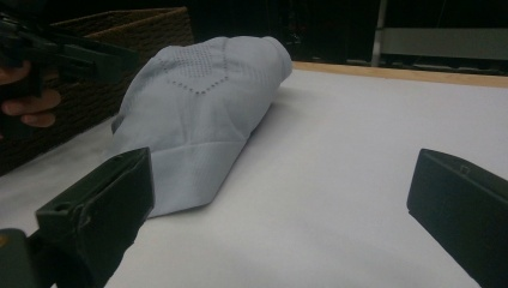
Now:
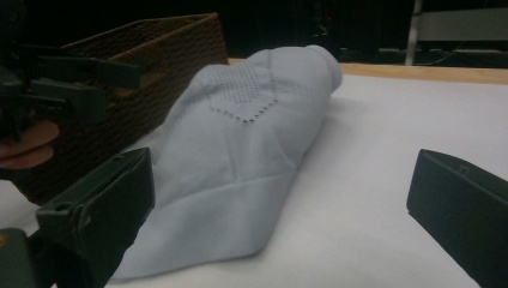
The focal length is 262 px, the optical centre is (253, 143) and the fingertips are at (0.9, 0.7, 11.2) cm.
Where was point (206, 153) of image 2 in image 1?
[160, 118]
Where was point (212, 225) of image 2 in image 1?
[162, 181]
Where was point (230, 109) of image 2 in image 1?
[185, 82]
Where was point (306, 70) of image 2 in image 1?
[257, 55]
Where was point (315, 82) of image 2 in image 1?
[265, 65]
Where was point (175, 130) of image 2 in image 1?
[134, 100]
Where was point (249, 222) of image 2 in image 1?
[197, 179]
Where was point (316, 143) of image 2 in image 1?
[268, 123]
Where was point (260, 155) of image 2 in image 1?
[209, 122]
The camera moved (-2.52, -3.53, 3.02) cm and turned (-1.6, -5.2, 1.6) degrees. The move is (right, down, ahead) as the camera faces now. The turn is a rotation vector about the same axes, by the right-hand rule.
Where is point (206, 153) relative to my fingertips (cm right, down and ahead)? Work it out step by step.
Same point in image 1: (160, 118)
Lens distortion: small
Without the rotation = (160, 118) rotated by (1.6, 5.2, -1.6) degrees = (185, 114)
Disparity in y = 114 - 153 = -39 px
Pixels from centre = 114 - 143 = -29 px
Depth = (focal length * move down - pixels from centre * move ahead) / disparity = (262 * (-3.53) - (-29) * 3.02) / (-39) = (-924.86 - (-87.58)) / (-39) = -837.28 / (-39) = 21.5 cm
Right of the camera = (x - centre x) * depth / focal length = (206 - 253) * 21.5 / 262 = -3.9 cm
Down from the camera = (y - centre y) * depth / focal length = (153 - 143) * 21.5 / 262 = 0.8 cm
Offset = (right, down, depth) - fingertips = (-3.9, 0.8, 21.5) - (0.9, 0.7, 11.2) = (-4.8, 0.1, 10.3) cm
Between the fingers? no
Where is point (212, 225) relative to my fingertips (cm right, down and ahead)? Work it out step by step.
Same point in image 1: (162, 181)
Lens distortion: small
Without the rotation = (162, 181) rotated by (1.6, 5.2, -1.6) degrees = (189, 175)
Disparity in y = 175 - 225 = -50 px
Pixels from centre = 175 - 143 = 32 px
Depth = (focal length * move down - pixels from centre * move ahead) / disparity = (262 * (-3.53) - 32 * 3.02) / (-50) = (-924.86 - 96.64) / (-50) = -1021.5 / (-50) = 20.4 cm
Right of the camera = (x - centre x) * depth / focal length = (212 - 253) * 20.4 / 262 = -3.2 cm
Down from the camera = (y - centre y) * depth / focal length = (225 - 143) * 20.4 / 262 = 6.4 cm
Offset = (right, down, depth) - fingertips = (-3.2, 6.4, 20.4) - (0.9, 0.7, 11.2) = (-4.1, 5.7, 9.2) cm
Between the fingers? no
